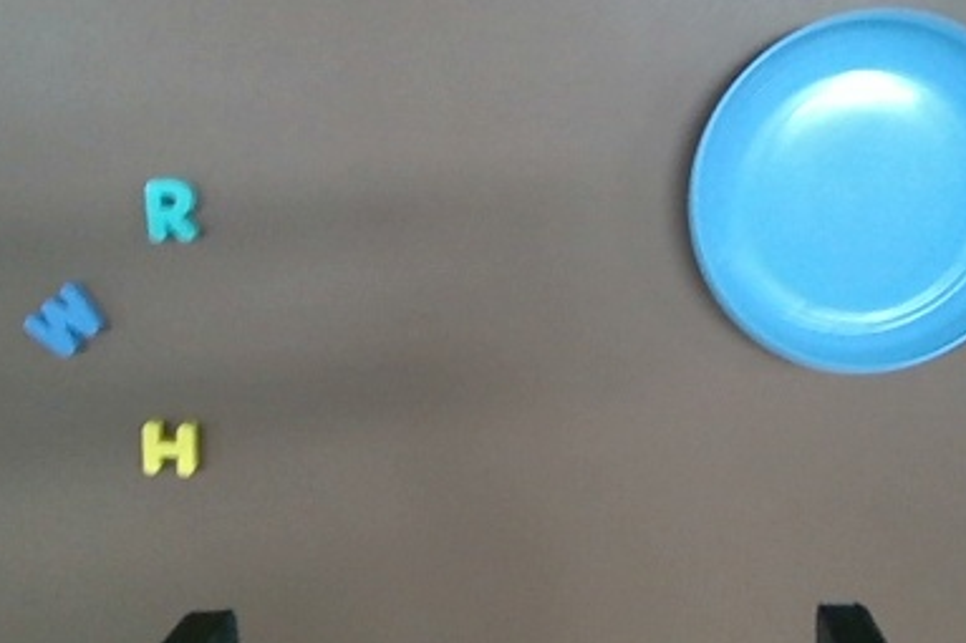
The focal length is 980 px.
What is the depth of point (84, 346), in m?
0.57
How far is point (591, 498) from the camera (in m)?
0.59
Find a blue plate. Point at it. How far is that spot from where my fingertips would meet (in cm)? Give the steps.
Where the fingertips would meet: at (531, 621), depth ≈ 16.4 cm
Blue plate: at (873, 190), depth ≈ 54.7 cm
Ahead = object depth - fingertip depth = 54.7 - 16.4 = 38.3 cm
Right of the fingertips ≈ 16.7 cm
Down from the fingertips ≈ -10.2 cm
Distance = √(ahead² + right² + down²) = √(38.3² + 16.7² + (-10.2)²) = 43.0 cm
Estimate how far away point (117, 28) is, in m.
0.53
